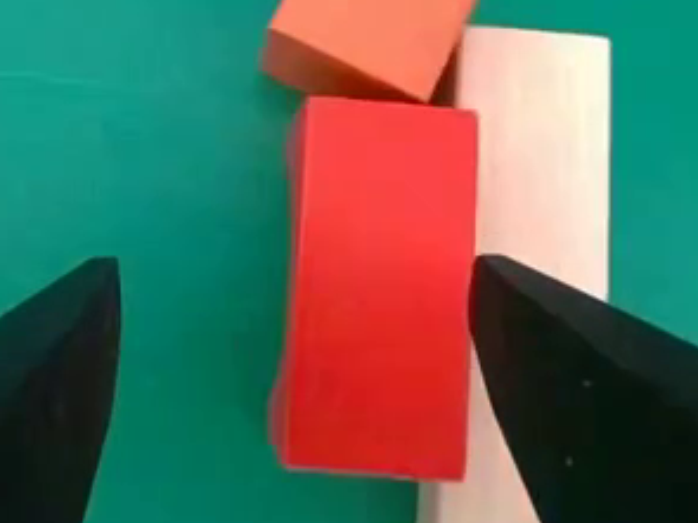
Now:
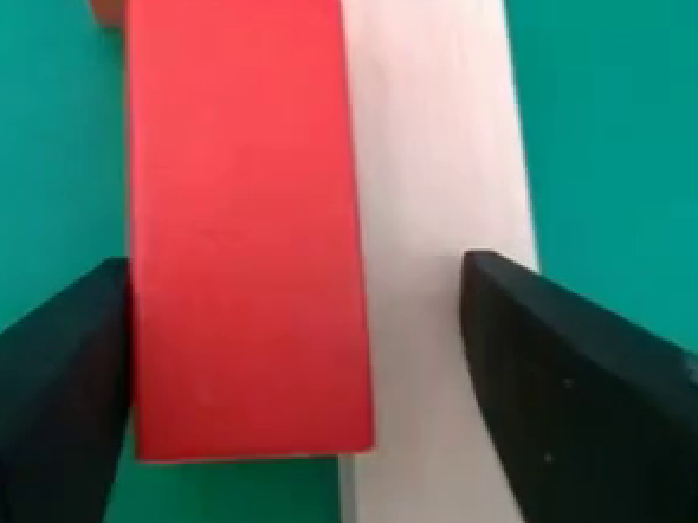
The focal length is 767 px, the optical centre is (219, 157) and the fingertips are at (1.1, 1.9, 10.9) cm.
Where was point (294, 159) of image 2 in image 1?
[426, 250]
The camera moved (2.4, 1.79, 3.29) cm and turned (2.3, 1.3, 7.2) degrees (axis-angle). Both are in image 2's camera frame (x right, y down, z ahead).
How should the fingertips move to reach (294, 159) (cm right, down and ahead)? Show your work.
Match in image 1: (426, 250)
Lens distortion: small
Corrected for the turn = (426, 250) rotated by (-2.3, -1.3, -7.2) degrees = (420, 255)
Shift in x = 420 - 294 = 126 px
Pixels from centre = 420 - 219 = 201 px
Depth = (focal length * move right - pixels from centre * move ahead) / shift = (767 * 2.4 - 201 * 3.29) / 126 = (1840.8 - 661.29) / 126 = 1179.51 / 126 = 9.4 cm
Right of the camera = (x - centre x) * depth / focal length = (294 - 219) * 9.4 / 767 = 0.9 cm
Down from the camera = (y - centre y) * depth / focal length = (159 - 157) * 9.4 / 767 = 0.0 cm
Offset = (right, down, depth) - fingertips = (0.9, 0.0, 9.4) - (1.1, 1.9, 10.9) = (-0.2, -1.9, -1.5) cm
Would closing now pinch that exact spot? no
